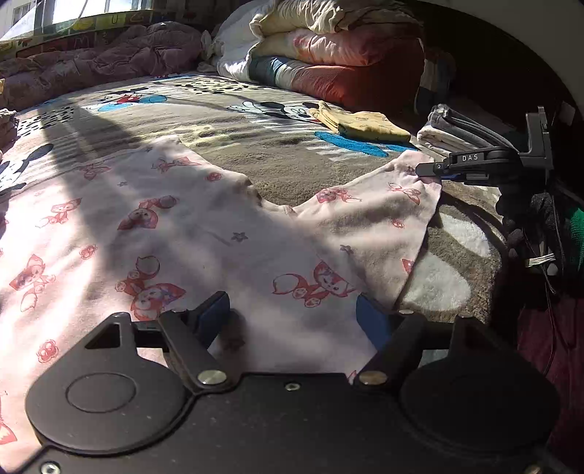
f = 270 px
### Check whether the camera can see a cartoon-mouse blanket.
Yes.

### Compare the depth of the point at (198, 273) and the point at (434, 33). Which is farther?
Looks like the point at (434, 33).

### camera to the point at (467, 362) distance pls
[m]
It's roughly 0.058 metres from the lens.

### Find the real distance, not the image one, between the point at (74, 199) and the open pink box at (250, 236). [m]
No open pink box in view, so I can't say.

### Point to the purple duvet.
(102, 54)

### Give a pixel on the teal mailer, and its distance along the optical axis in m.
The camera can't see the teal mailer from here.

